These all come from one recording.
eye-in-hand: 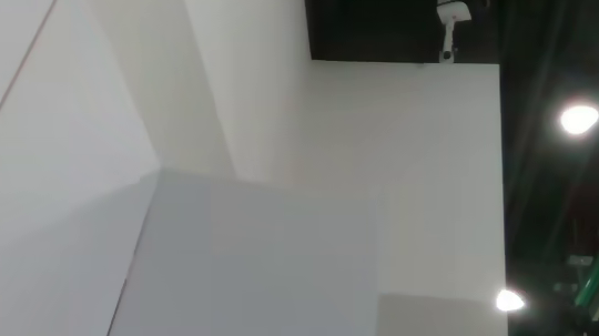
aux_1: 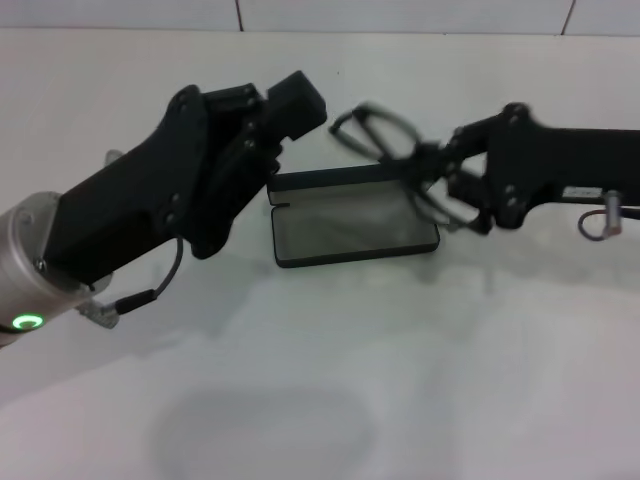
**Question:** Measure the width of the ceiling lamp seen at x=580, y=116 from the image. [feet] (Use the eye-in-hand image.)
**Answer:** 0.7

